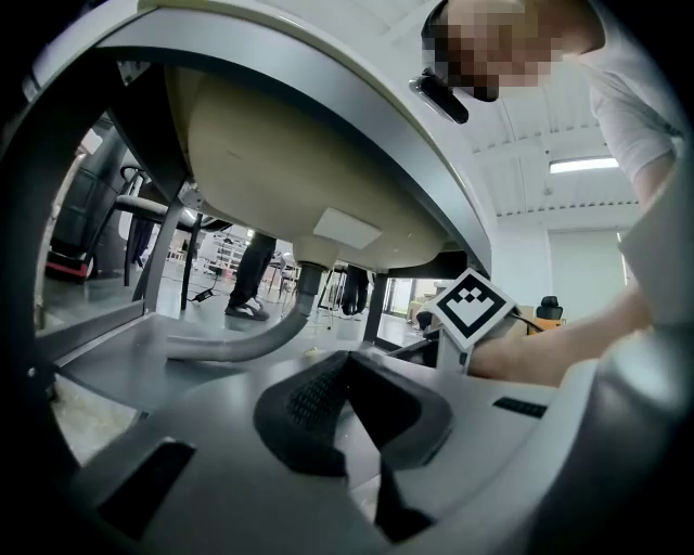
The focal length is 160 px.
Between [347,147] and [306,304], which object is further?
[306,304]

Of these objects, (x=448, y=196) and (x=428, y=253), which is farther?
(x=428, y=253)

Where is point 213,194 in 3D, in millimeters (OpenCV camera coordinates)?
(-179, -108, 171)

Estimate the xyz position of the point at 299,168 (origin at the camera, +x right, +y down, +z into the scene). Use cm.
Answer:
(-4.3, -9.9, 13.3)

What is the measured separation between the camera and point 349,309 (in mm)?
2160

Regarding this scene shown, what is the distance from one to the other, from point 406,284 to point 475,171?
320.1cm

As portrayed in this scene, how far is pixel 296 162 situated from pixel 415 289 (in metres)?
4.479

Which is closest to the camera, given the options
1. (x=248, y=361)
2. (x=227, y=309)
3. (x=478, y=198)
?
(x=248, y=361)

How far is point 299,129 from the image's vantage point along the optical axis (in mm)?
100

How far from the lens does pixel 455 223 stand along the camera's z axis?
17.2cm

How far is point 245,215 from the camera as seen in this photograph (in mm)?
218

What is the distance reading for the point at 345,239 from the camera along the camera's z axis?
22.9 cm

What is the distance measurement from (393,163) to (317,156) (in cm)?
6.5

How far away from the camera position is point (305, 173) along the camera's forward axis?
139 millimetres

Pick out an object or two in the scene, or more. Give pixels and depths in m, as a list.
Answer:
- sink basin [294,164]: 0.129 m

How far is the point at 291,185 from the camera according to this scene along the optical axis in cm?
15.1

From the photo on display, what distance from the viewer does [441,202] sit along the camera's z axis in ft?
0.492

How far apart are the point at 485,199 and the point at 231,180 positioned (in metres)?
3.531
